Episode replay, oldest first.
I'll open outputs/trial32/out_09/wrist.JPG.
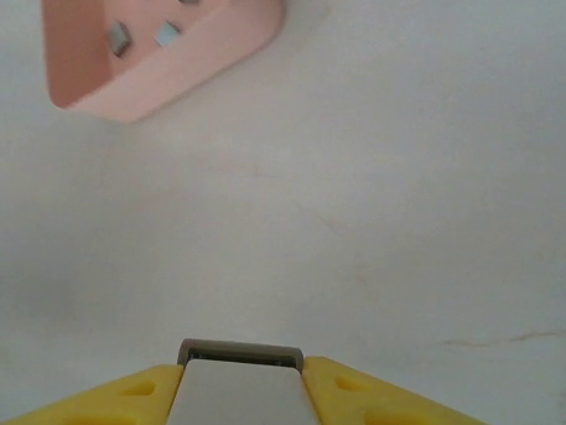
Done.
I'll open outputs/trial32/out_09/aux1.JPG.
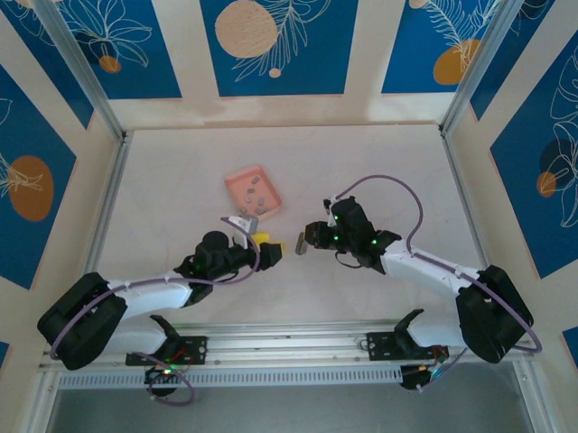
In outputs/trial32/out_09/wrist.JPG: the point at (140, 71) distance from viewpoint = 219 mm.
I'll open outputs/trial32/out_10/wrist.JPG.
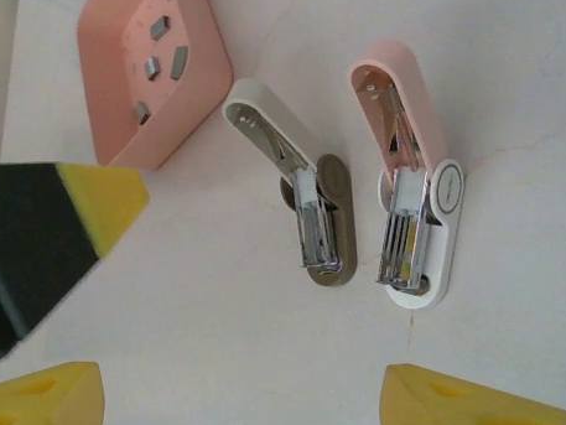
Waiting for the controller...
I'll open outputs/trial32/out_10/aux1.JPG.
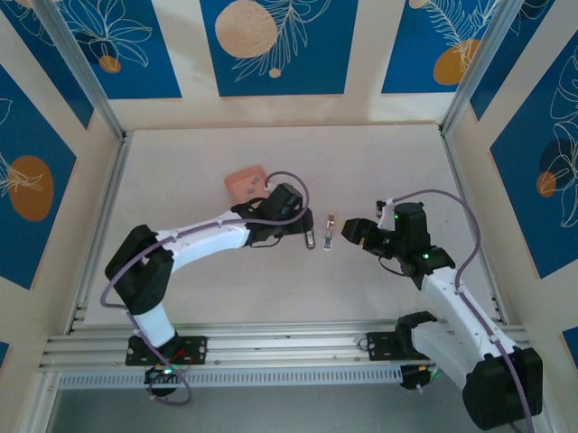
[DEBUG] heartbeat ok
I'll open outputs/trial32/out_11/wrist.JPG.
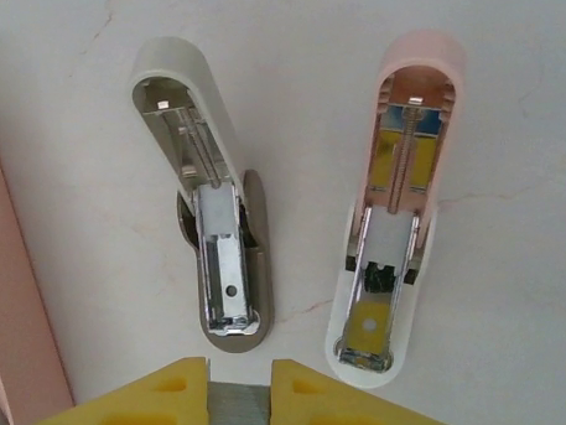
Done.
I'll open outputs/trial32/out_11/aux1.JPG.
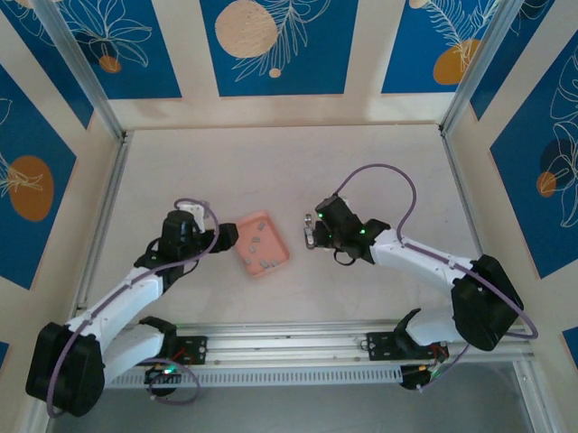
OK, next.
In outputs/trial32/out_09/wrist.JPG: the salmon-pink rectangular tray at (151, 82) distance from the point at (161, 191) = 57 mm.
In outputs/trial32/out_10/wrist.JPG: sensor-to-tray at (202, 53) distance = 312 mm.
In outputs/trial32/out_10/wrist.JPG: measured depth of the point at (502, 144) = 211 mm.
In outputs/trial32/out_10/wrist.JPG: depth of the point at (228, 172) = 328 mm.
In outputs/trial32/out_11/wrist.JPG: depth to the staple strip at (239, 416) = 97 mm.
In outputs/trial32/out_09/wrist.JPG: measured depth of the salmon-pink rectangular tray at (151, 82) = 232 mm.
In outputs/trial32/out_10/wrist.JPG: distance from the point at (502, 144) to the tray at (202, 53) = 190 mm.
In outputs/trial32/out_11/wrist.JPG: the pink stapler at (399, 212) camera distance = 159 mm.
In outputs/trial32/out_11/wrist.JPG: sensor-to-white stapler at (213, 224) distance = 169 mm.
